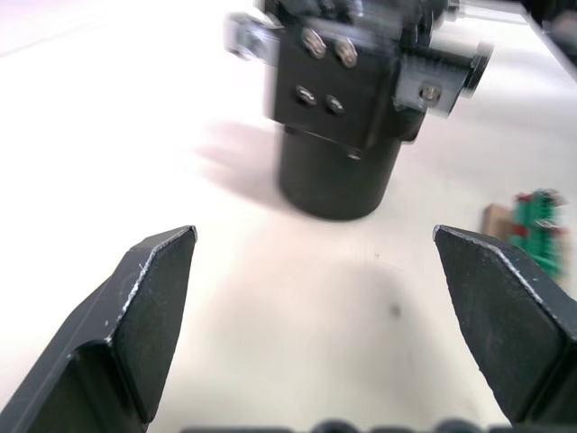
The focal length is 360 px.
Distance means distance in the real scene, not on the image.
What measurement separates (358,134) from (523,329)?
0.226 feet

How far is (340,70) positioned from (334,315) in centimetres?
7.6

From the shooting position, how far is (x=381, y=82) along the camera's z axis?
3.92 inches

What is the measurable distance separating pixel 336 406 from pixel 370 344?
0.02 meters

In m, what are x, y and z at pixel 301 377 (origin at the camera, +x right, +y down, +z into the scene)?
(0.004, 0.046, 0.100)

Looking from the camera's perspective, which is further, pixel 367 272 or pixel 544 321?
pixel 367 272

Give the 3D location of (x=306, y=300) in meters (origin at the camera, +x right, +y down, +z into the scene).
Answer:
(0.006, 0.029, 0.120)

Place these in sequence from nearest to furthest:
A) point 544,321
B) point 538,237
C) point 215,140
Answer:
point 544,321 → point 538,237 → point 215,140

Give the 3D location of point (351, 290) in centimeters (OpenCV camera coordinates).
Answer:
(2.2, 2.7, 12.4)

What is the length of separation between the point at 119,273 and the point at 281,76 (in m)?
0.08

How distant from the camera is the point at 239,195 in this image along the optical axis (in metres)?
0.16

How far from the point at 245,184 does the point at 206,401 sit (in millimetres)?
100

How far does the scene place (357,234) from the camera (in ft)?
0.48

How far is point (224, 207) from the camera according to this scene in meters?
0.15

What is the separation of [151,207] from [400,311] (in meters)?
0.11

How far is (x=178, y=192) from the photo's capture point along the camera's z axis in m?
0.16

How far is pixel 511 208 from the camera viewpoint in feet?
0.55

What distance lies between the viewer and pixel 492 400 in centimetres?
9.0

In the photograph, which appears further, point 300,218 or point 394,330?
point 300,218

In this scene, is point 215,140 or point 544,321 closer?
point 544,321

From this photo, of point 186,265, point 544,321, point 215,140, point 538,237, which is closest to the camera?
point 544,321

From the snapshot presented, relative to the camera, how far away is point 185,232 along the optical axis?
9.4 centimetres

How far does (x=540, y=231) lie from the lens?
12.9 cm
